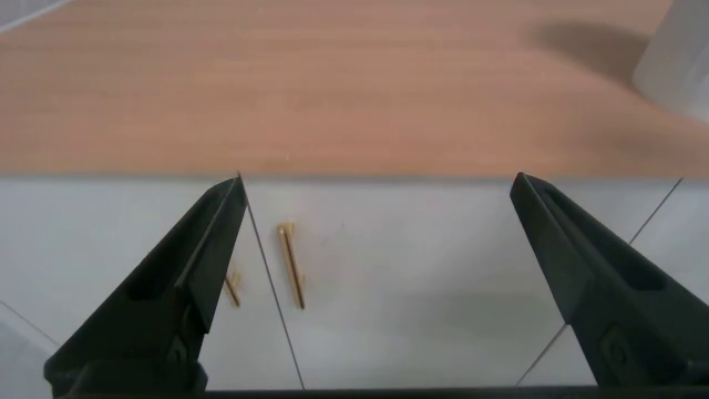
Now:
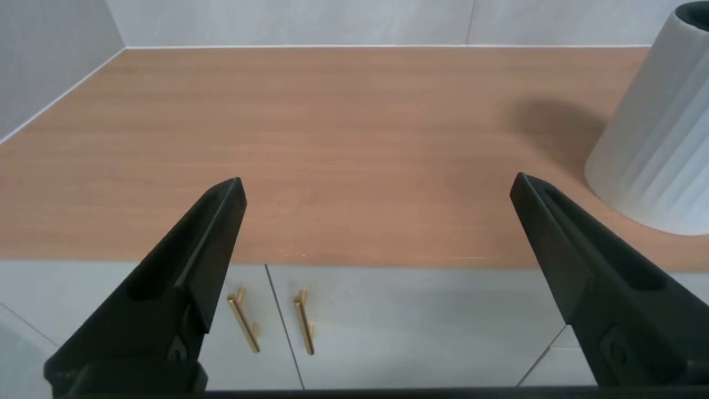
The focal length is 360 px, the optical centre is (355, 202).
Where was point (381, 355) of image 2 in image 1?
[385, 317]
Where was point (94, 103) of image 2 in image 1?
[55, 28]
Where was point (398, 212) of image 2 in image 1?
[408, 115]
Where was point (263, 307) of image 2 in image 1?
[240, 244]
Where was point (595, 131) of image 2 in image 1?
[640, 48]
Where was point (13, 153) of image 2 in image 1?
out of view
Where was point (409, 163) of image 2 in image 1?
[420, 73]
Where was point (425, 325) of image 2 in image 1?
[440, 272]
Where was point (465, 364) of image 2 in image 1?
[483, 330]
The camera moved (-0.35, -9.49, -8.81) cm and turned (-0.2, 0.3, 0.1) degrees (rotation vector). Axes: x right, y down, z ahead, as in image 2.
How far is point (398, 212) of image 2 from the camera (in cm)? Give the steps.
In image 1: (408, 115)
Lens distortion: small
Without the rotation = (408, 115) rotated by (0.2, -0.3, -0.1) degrees = (406, 114)
Disparity in y = 114 - 212 = -98 px
Pixels from centre = 114 - 202 = -88 px
Depth = (focal length * move down - pixels from centre * move ahead) / disparity = (360 * (-9.49) - (-88) * (-8.81)) / (-98) = (-3416.4 - 775.28) / (-98) = -4191.68 / (-98) = 42.8 cm
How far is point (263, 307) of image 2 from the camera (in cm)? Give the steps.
In image 1: (240, 244)
Lens distortion: small
Without the rotation = (240, 244) rotated by (0.2, -0.3, -0.1) degrees = (238, 243)
Disparity in y = 243 - 307 = -64 px
Pixels from centre = 243 - 202 = 41 px
Depth = (focal length * move down - pixels from centre * move ahead) / disparity = (360 * (-9.49) - 41 * (-8.81)) / (-64) = (-3416.4 - (-361.21)) / (-64) = -3055.19 / (-64) = 47.7 cm
